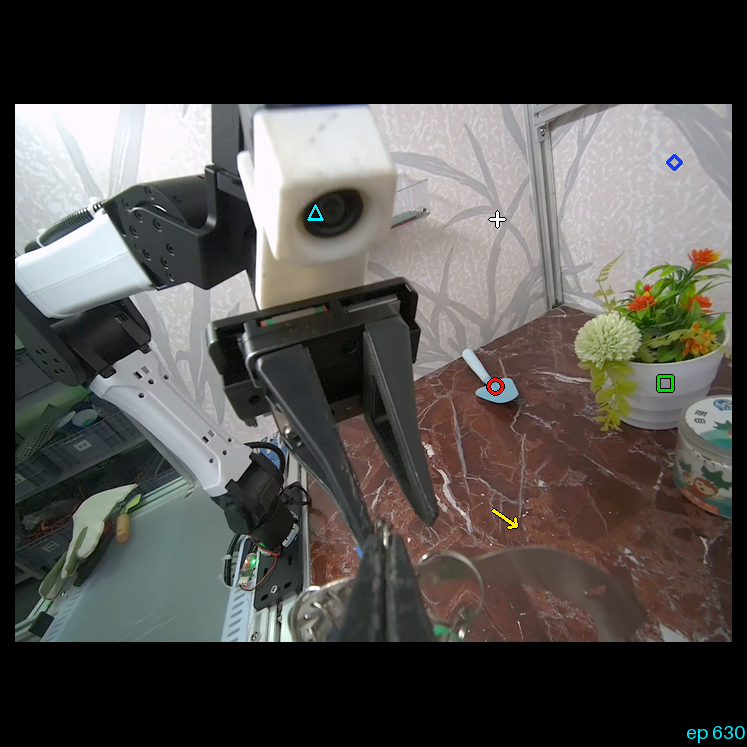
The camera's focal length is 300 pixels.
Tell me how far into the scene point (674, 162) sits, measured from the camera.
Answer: It's about 46.0 cm away.
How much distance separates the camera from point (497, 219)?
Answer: About 71.5 cm from the camera.
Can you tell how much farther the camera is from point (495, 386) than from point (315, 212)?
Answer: Just about 50.8 cm.
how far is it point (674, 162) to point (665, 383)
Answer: About 36.0 cm apart.
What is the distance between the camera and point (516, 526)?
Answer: About 37.7 cm from the camera.
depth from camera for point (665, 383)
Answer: 34.6 cm, roughly.
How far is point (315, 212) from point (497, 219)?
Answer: 76.7 cm or so.
